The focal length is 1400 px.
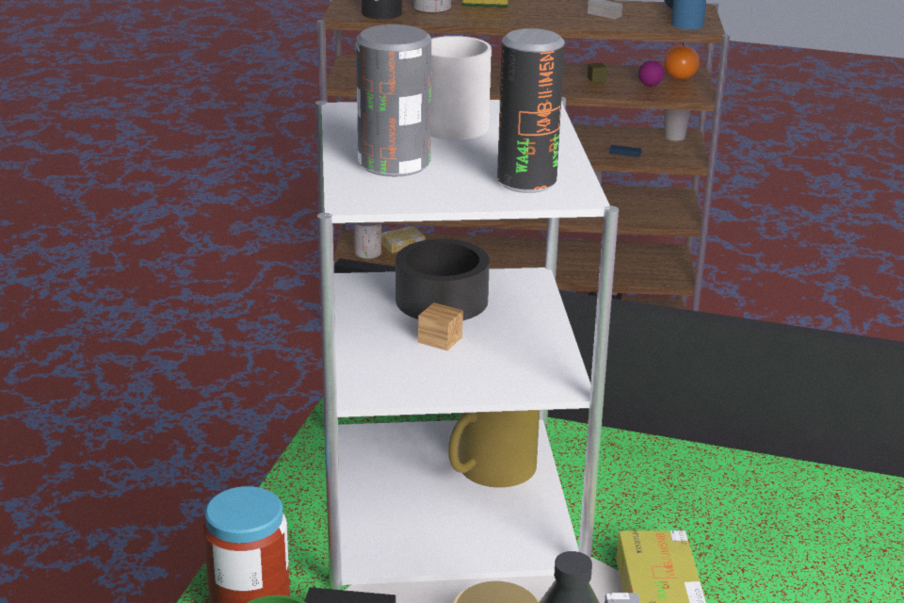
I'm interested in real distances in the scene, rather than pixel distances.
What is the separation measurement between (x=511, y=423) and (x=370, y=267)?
31.0 cm

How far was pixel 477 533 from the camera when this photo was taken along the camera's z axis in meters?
1.423

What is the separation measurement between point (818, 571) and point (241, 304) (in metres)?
2.282

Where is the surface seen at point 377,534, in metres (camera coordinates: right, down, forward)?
(-0.076, 0.237, 1.419)

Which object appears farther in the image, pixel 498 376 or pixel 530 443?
pixel 530 443

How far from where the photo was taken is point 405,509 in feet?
4.781

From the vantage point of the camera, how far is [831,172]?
428.6cm

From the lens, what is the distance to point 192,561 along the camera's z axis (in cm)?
259.2

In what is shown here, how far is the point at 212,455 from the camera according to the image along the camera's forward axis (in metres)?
2.895

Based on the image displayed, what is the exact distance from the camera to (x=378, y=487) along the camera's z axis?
1.490 metres

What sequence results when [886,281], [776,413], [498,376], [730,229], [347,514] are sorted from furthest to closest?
[730,229] > [886,281] > [776,413] > [347,514] > [498,376]

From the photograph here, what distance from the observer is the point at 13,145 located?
4.374m

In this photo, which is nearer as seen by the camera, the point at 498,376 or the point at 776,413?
the point at 498,376

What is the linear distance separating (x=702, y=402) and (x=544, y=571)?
0.340 m

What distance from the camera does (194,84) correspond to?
16.083 feet

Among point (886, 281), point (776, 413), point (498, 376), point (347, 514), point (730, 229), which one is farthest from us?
point (730, 229)

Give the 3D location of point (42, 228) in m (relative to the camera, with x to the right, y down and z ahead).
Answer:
(-1.128, -0.201, 3.846)

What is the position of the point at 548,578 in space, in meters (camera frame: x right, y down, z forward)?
(0.095, 0.273, 1.372)

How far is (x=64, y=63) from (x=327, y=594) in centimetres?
414.5

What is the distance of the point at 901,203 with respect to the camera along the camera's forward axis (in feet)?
13.409

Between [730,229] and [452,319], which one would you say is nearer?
[452,319]

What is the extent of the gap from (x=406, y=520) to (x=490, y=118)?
1.379 feet

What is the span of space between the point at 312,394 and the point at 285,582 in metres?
1.810
